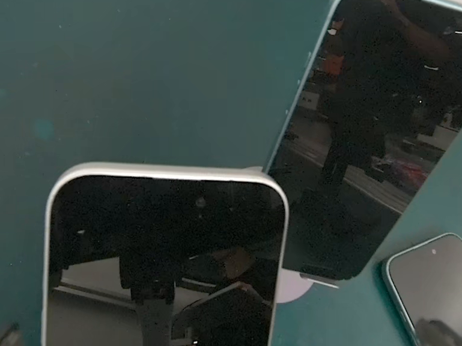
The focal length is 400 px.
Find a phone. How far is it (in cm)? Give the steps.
Position in the image: (164, 241)
Edges: (42, 326), (269, 335)
Size in pixels = sqrt((269 - 42)^2 + (335 - 326)^2) = 227 px
Actual size ≈ 6.9 cm
Depth = focal length * actual size / size in pixels = 400 * 6.9 / 227 = 12.2 cm
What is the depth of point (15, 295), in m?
0.23
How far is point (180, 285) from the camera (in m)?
0.12
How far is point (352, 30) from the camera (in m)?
0.14
